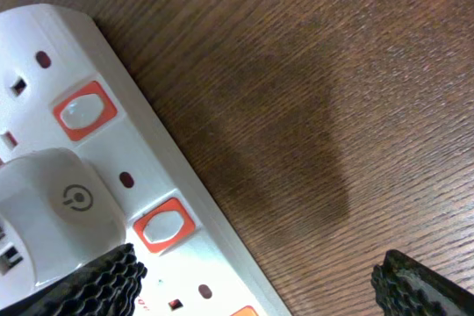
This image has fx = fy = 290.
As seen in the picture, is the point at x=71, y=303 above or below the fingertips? below
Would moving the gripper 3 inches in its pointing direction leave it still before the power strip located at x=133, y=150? nope
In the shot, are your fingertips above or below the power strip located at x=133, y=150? below
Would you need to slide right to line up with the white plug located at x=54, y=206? nope
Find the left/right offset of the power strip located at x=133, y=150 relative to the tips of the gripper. 50 millimeters left
